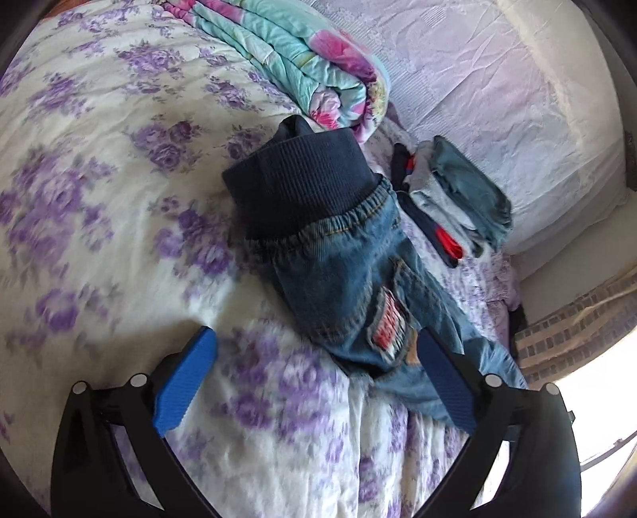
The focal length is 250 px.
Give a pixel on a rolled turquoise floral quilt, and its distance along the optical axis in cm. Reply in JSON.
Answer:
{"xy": [303, 60], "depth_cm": 23.4}

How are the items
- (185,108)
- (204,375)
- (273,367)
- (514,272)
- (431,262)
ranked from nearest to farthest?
(204,375) < (273,367) < (185,108) < (431,262) < (514,272)

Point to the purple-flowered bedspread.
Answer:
[100, 179]

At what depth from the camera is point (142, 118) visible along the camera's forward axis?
0.355 ft

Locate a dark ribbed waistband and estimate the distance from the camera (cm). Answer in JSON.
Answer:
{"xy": [303, 187], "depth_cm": 10.6}

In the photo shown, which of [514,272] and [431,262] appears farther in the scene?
[514,272]

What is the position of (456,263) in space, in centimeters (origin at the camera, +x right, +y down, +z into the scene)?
(31.9, 0.4, 49.4)

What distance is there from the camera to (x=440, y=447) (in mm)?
196

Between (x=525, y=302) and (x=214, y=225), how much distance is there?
1273mm

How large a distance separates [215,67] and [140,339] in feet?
0.839

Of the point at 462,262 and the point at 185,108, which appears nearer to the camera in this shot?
the point at 185,108

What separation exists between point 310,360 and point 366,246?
0.065 meters

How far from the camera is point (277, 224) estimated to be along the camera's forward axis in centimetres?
11.4

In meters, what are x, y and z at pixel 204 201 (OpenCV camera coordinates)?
(-0.063, -0.034, 0.126)

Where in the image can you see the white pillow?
(498,80)

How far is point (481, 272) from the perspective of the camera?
2.386 feet

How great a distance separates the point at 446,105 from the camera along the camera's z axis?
1.723 ft

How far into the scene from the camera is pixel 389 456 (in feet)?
0.468

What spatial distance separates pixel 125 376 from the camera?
0.063 meters

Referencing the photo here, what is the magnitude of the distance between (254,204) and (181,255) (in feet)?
0.140

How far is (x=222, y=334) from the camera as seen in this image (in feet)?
0.332
